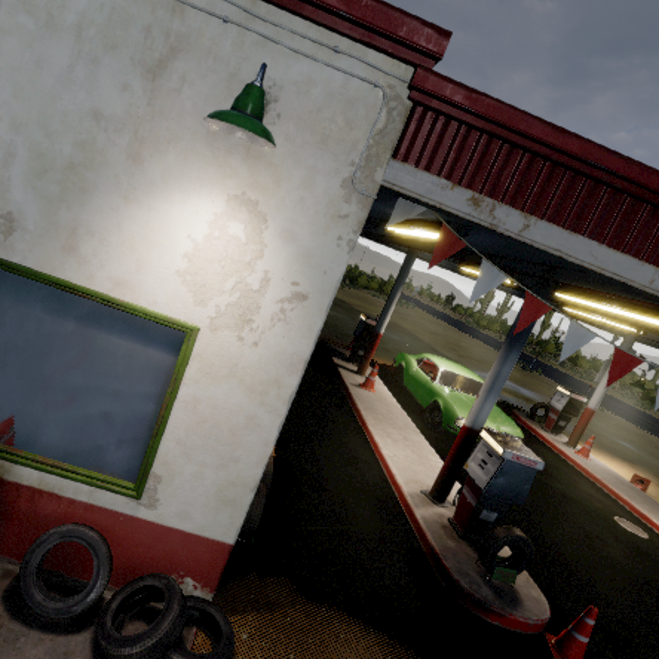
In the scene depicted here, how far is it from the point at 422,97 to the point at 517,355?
5138 mm

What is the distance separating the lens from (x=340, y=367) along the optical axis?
46.3 feet

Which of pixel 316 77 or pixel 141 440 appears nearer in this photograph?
pixel 316 77

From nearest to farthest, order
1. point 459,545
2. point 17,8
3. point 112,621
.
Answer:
point 17,8 → point 112,621 → point 459,545

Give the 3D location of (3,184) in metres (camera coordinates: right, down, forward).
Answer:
(-2.31, -1.02, 3.10)

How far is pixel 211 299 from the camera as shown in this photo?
353cm

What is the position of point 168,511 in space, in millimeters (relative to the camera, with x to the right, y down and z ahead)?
(-1381, 1544, 3904)

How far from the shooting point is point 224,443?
3.84m

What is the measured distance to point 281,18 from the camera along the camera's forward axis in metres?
3.16

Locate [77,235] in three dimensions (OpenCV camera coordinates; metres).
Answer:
(-1.84, -0.69, 3.26)

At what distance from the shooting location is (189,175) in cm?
329

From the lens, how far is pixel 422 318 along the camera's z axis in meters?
47.3

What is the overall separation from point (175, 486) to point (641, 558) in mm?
9953

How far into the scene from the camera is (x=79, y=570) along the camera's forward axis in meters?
3.91

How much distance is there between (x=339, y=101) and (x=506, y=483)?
5690 mm

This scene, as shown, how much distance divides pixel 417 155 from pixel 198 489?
3157 millimetres

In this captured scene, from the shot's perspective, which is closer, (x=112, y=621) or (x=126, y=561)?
(x=112, y=621)

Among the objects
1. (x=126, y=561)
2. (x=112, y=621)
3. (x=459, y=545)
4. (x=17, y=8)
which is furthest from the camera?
(x=459, y=545)

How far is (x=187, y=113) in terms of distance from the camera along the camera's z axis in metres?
3.20

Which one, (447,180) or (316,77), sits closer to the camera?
(316,77)

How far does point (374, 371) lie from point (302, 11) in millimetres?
10374

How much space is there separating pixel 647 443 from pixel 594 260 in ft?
76.4

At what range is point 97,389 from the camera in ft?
11.8
